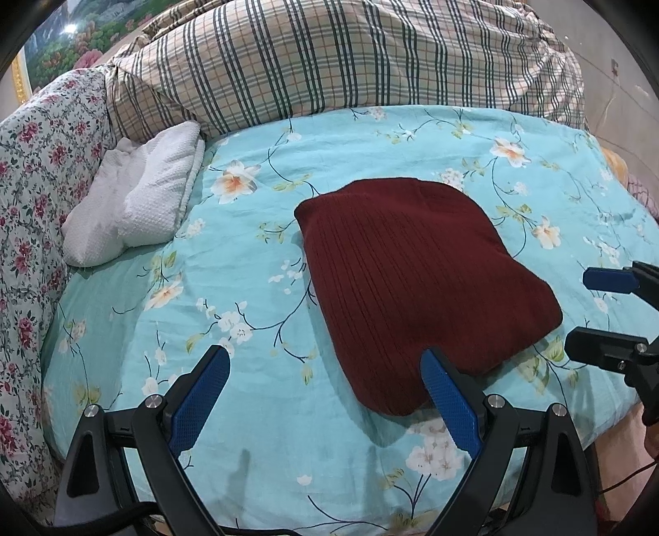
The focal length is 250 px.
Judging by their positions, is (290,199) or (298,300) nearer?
(298,300)

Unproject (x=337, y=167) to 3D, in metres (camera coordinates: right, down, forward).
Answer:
(0.023, -0.193, 0.421)

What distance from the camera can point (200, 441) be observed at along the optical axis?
7.31 inches

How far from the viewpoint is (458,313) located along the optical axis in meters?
0.178

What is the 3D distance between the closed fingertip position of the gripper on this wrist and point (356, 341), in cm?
5.8

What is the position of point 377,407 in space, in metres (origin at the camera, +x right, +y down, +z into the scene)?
(0.038, 0.093, 0.162)

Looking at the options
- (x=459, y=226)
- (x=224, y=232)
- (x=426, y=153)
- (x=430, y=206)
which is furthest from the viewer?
(x=426, y=153)

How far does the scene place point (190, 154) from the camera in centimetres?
45.5

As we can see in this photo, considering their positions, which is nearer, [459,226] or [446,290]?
[446,290]

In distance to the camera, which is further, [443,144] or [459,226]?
[443,144]

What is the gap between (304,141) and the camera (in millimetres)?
466

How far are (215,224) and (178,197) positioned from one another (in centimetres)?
12.2

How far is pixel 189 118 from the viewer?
1.510 ft

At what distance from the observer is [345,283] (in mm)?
210

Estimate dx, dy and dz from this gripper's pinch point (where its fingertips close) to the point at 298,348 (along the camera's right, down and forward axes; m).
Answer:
(-0.025, 0.035, 0.112)

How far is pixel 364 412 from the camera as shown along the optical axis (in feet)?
0.643

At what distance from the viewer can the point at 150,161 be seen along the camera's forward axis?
414 mm

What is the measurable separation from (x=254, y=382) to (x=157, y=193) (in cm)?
36.1

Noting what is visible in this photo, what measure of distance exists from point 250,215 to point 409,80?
0.479 meters

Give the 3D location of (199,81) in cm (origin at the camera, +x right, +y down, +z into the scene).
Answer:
(-27.5, -43.1, 38.8)

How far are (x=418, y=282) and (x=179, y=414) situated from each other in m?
0.183

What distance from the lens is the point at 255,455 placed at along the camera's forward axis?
7.07 inches

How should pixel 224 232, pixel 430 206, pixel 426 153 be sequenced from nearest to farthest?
pixel 430 206 < pixel 224 232 < pixel 426 153

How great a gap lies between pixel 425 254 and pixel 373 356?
101 millimetres

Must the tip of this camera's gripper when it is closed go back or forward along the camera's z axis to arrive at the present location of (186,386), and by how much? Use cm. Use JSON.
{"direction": "back", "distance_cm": 5.2}

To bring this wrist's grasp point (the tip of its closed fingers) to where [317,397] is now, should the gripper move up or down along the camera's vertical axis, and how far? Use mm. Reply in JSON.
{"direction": "down", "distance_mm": 73}

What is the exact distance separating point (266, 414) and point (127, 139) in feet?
2.367
